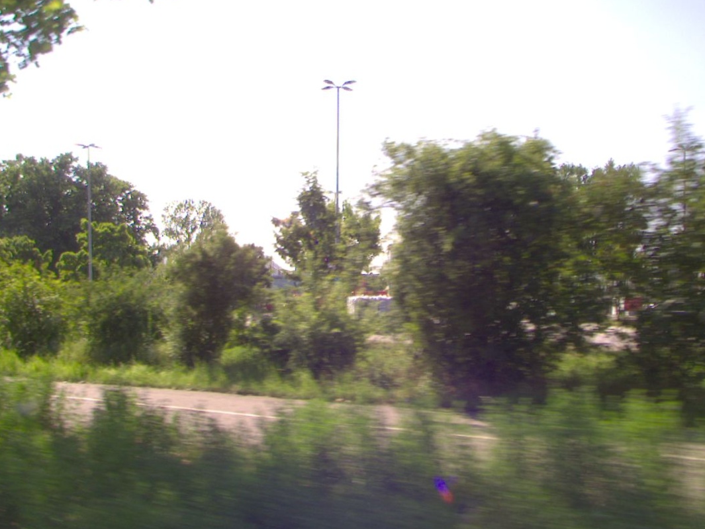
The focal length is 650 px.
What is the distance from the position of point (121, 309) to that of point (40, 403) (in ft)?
26.3

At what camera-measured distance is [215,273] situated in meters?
13.7

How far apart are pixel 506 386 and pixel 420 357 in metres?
2.11

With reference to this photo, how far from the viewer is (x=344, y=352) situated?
1265cm

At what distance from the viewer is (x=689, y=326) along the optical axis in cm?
876

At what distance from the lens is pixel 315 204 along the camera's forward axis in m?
22.4

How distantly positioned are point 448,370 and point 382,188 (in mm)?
3216

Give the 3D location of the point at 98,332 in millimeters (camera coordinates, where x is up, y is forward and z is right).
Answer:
(-1659, 16279, -6390)

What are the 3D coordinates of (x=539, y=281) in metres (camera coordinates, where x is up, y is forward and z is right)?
(-0.25, 9.56, 2.75)

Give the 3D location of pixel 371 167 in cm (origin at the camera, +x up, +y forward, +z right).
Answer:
(157, 1108, 32)

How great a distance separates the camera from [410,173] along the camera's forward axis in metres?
9.83

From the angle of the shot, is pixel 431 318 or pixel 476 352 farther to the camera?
pixel 476 352

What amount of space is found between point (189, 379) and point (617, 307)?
26.0ft

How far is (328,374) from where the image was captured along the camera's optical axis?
11.9 metres

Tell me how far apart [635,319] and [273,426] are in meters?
5.30

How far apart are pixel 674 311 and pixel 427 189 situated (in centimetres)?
384

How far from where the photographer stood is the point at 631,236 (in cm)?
1018

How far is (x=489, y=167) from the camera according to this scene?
395 inches

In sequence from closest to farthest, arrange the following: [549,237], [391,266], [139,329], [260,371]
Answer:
[549,237], [391,266], [260,371], [139,329]

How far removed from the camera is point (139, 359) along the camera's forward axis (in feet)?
49.7

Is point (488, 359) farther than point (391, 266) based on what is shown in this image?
No

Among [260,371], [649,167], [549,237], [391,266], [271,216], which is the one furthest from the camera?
[271,216]

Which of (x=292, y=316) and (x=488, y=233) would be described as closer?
(x=488, y=233)
